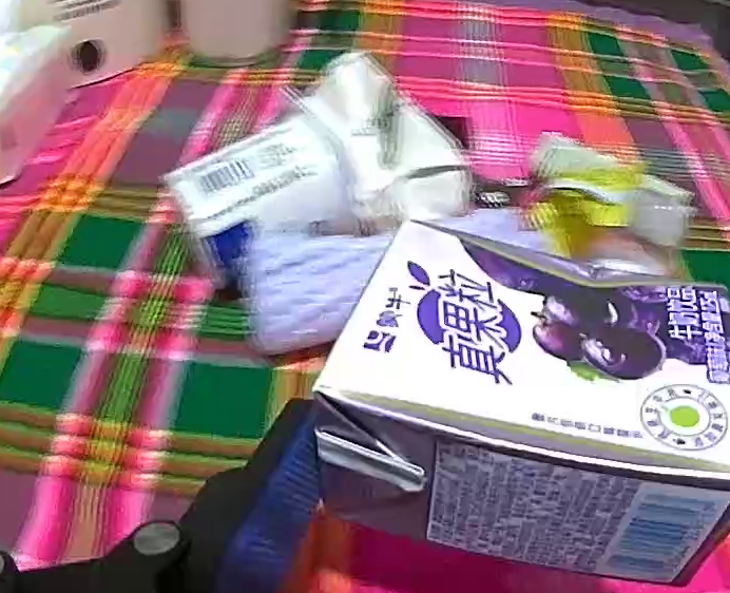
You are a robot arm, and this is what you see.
Q1. quick q: pixel x=357, y=290 under 10 centimetres from the cam?
(A) No (B) Yes
A1. (A)

Q2. Can you estimate how far pixel x=390, y=542 is from pixel x=439, y=34?
(A) 38.4 centimetres (B) 24.1 centimetres
A2. (A)

Q3. distance from camera to pixel x=215, y=264?
(A) 11.1 centimetres (B) 5.3 centimetres (C) 23.2 centimetres (D) 48.5 centimetres
A3. (C)

Q4. How much distance separates the camera from pixel x=515, y=57?
(A) 43.0 centimetres (B) 66.3 centimetres (C) 27.9 centimetres
A4. (A)

Q5. Estimate how far from the lens pixel x=439, y=34 is.
(A) 130.4 centimetres (B) 26.9 centimetres (C) 77.0 centimetres (D) 45.5 centimetres
A5. (D)

Q6. Pixel x=724, y=151 or pixel x=390, y=542, farther from camera?
(A) pixel x=390, y=542 (B) pixel x=724, y=151
A6. (B)

Q7. Let me know the depth of pixel x=329, y=572.
(A) 4.0 centimetres (B) 6.5 centimetres (C) 10.7 centimetres (D) 17.5 centimetres
A7. (D)

